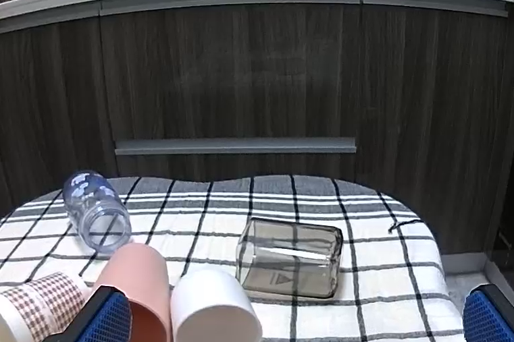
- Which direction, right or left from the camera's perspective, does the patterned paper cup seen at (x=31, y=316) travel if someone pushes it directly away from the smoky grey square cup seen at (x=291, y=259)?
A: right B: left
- B
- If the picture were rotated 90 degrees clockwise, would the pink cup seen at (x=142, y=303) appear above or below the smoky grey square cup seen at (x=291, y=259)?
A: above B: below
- A
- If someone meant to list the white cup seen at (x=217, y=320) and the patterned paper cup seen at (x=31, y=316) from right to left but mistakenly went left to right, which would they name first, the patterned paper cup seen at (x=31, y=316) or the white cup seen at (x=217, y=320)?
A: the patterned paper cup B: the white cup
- A
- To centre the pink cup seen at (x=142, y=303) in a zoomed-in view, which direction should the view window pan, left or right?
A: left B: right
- A
